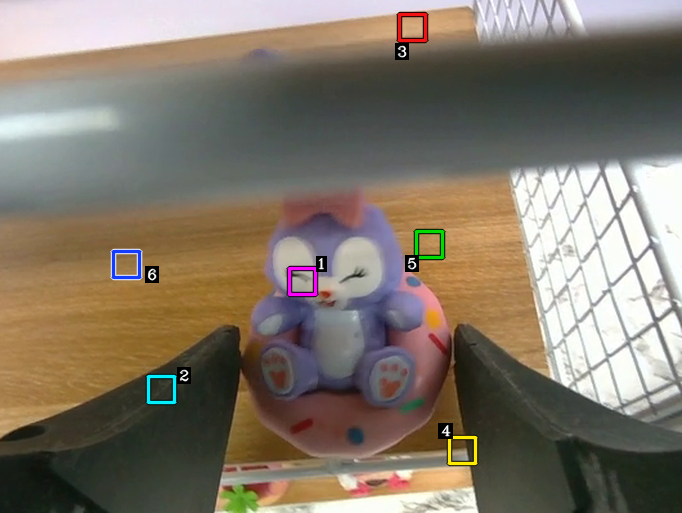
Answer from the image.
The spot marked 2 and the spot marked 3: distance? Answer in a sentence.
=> Between the spot marked 2 and the spot marked 3, the distance is 20.1 centimeters.
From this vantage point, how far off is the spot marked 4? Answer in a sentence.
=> The spot marked 4 appears at a camera distance of 14.7 centimeters.
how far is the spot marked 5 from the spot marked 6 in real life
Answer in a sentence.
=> As the crow flies, the spot marked 6 to the spot marked 5 is 11.2 centimeters.
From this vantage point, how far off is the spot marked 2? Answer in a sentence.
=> The camera sees the spot marked 2 at a depth of 9.6 centimeters.
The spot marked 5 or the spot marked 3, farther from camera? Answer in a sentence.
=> Comparing how far the spot marked 5 and the spot marked 3 are from the camera, the farther is the spot marked 3.
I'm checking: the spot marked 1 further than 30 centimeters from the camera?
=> no
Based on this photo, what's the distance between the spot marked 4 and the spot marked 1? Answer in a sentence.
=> The distance from the spot marked 4 to the spot marked 1 is 7.2 centimeters.
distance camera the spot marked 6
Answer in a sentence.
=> Measured from the camera, the spot marked 6 is 19.1 centimeters away.
